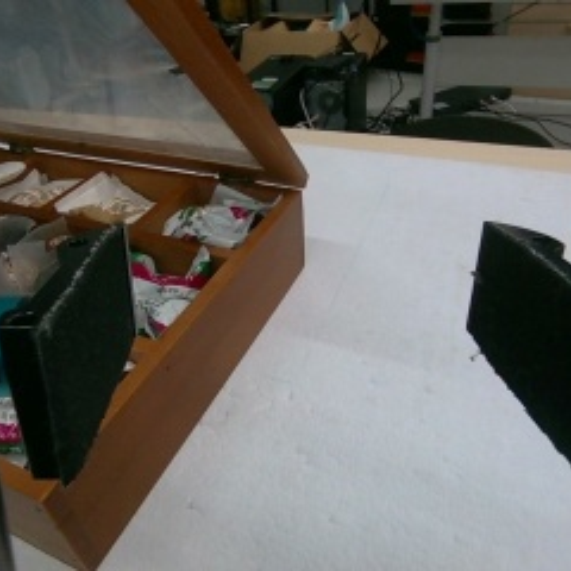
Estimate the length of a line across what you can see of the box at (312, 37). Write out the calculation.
Physical size ≈ 69.4 cm
Edges: (241, 45), (376, 30)
Size in pixels = √((376 − 241)² + (45 − 30)²) = 136 px
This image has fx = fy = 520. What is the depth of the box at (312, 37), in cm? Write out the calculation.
Distance = focal length × physical size / size in pixels = 520 × 69.4 / 136 = 265.4 cm
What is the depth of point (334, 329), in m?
0.27
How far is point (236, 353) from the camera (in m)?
0.24
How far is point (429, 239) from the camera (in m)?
0.32
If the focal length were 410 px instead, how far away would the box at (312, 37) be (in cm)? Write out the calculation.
Distance = focal length × physical size / size in pixels = 410 × 69.4 / 136 = 209.2 cm
